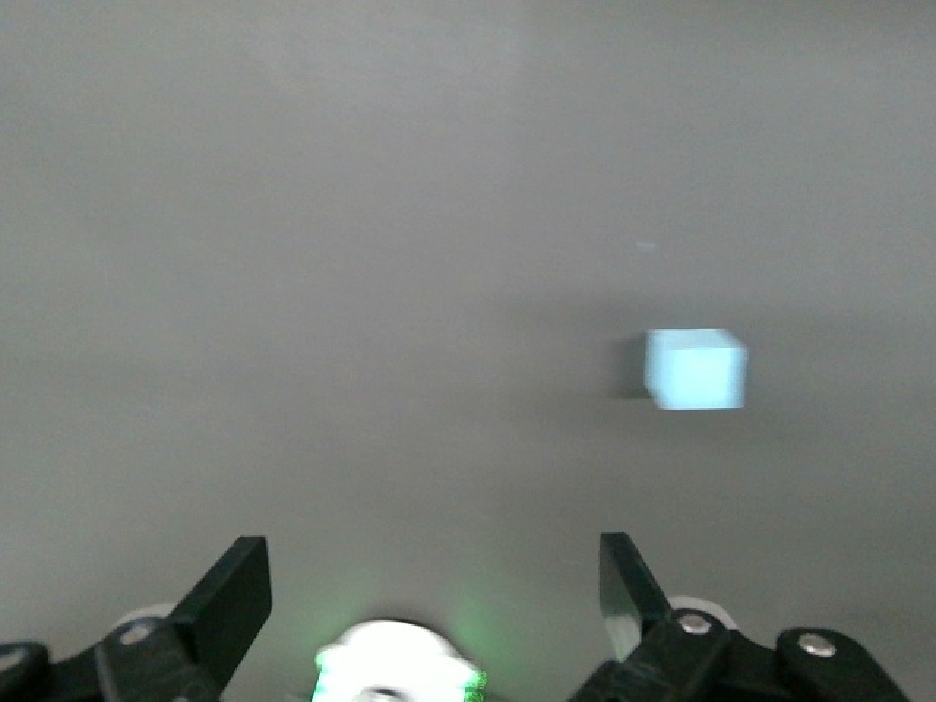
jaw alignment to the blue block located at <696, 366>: 20.4 cm to the right / 2.6 cm up
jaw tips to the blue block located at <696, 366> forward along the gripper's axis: 32.9 cm
